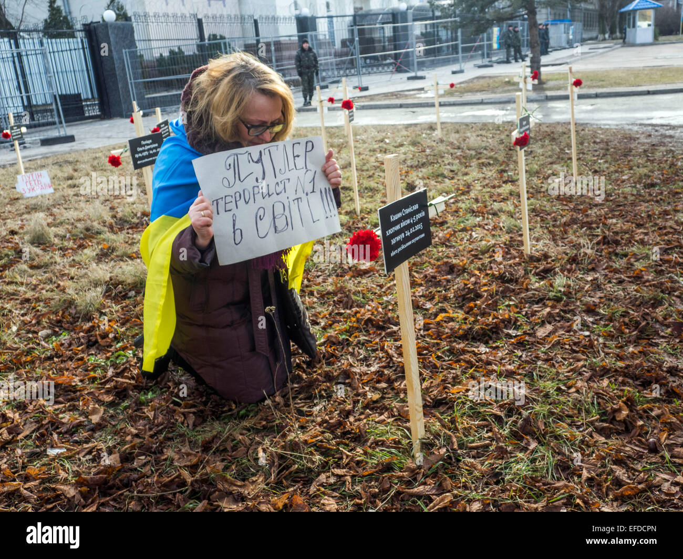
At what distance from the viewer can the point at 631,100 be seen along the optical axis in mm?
13000

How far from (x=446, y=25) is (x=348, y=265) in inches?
665

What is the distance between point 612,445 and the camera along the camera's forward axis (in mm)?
2436

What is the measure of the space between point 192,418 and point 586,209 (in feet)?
15.0

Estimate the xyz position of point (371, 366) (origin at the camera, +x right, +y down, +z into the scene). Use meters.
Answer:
(0.18, 0.52, 3.32)

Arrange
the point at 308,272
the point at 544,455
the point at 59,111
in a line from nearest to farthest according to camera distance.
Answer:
the point at 544,455 → the point at 308,272 → the point at 59,111

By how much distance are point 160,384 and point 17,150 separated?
6.84 meters

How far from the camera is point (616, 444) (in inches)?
96.1

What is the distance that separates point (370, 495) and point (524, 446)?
2.47 feet

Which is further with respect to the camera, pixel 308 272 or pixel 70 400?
pixel 308 272

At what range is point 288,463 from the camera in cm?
253

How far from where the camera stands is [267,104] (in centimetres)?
264

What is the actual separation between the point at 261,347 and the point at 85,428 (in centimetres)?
101

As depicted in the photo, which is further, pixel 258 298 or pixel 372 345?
pixel 372 345

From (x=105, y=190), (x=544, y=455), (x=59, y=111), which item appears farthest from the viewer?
(x=59, y=111)

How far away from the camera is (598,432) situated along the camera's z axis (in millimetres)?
2576

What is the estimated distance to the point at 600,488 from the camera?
87.7 inches

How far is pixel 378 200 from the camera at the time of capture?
681 centimetres

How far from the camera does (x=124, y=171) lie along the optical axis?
380 inches

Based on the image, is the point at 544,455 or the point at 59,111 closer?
the point at 544,455

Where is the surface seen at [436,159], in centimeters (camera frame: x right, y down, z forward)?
(147, -186, 862)

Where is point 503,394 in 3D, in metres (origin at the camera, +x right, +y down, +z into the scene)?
(0.84, 0.59, 2.88)

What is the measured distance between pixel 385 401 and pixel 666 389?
141 cm
